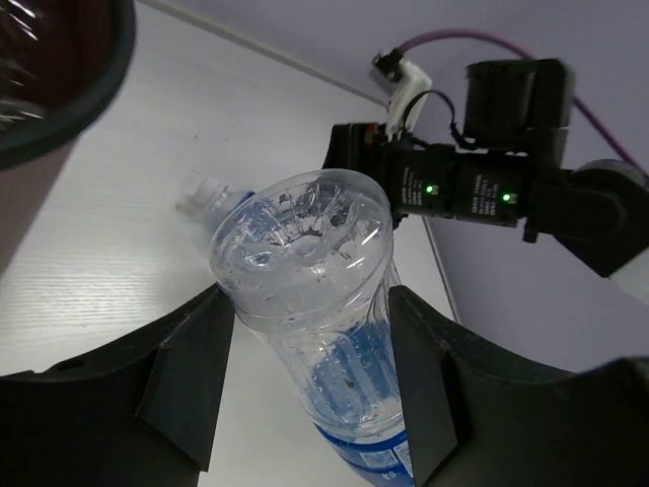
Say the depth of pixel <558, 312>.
roughly 65.8 cm
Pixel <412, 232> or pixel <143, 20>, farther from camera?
pixel <412, 232>
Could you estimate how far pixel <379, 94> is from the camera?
roughly 84.8 cm
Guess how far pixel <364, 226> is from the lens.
roughly 13.9 cm
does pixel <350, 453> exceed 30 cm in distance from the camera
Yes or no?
no
